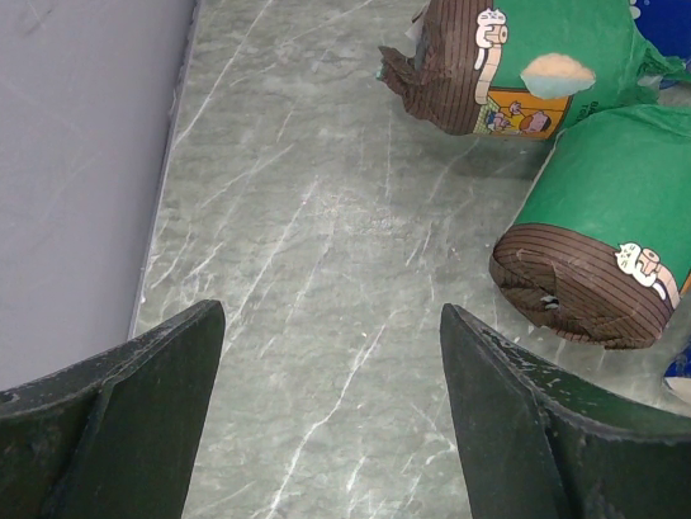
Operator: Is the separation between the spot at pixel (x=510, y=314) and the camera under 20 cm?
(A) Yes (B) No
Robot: B
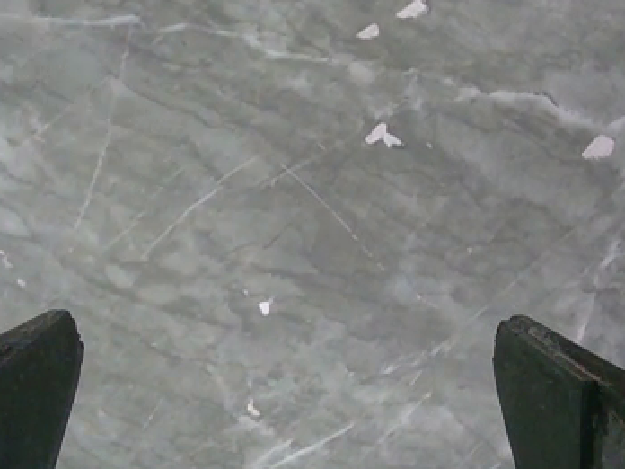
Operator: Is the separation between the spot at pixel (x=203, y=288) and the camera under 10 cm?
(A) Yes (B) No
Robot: B
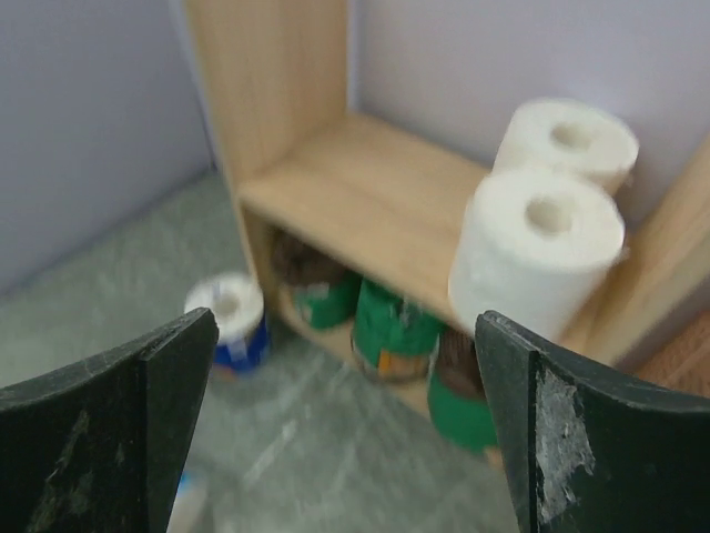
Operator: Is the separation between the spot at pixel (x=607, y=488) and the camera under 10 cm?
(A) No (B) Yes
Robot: B
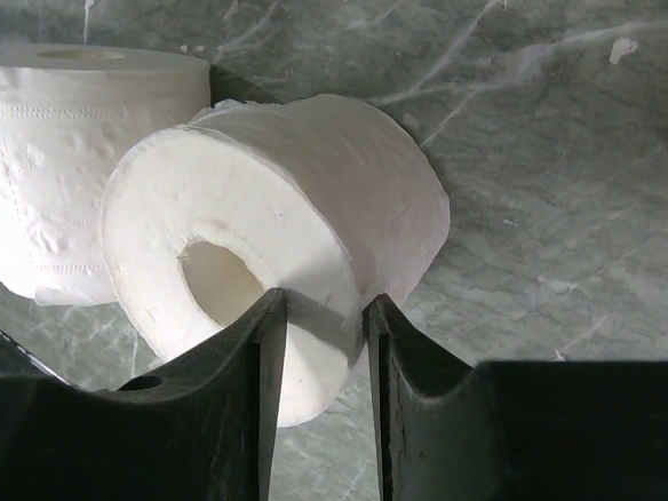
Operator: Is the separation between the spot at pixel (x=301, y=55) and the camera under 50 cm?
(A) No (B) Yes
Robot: B
